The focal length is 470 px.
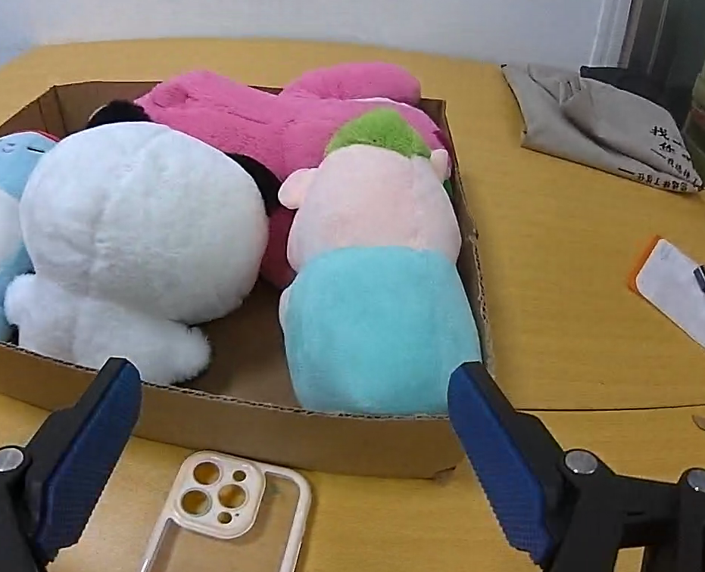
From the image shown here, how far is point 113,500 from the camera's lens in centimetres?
22.4

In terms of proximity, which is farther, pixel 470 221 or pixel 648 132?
pixel 648 132

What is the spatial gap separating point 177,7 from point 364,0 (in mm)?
397

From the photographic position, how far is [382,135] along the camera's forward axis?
252mm

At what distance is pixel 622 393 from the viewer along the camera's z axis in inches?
12.30

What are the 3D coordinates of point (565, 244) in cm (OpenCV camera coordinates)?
(21.6, -3.7, 43.7)

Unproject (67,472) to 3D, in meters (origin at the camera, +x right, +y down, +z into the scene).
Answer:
(-0.051, 0.037, 0.070)

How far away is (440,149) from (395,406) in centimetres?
19.1

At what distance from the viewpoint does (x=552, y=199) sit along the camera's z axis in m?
0.496

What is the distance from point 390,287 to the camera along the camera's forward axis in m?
0.214

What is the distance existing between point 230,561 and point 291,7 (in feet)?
3.044

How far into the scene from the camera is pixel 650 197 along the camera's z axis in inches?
20.99

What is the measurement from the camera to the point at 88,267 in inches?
8.55

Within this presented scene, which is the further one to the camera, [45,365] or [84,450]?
[45,365]

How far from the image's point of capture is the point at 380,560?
0.224 metres

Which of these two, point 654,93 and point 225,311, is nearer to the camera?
point 225,311

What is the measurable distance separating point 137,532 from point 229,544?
2.03 inches
